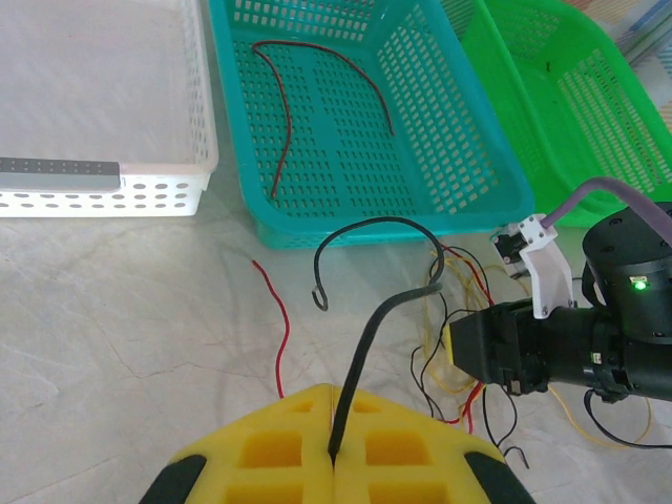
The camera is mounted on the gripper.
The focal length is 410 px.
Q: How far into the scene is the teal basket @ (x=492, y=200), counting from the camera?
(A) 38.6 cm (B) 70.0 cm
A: (A)
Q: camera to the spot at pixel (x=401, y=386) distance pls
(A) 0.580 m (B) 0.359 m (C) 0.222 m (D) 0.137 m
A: (B)
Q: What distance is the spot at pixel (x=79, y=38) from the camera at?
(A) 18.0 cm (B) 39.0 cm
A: (B)
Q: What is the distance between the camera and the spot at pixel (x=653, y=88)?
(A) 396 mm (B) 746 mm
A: (B)
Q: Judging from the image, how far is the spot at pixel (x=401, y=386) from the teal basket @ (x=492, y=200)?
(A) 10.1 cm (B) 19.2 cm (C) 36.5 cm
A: (B)
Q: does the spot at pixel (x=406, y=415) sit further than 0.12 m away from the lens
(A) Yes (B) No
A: (B)
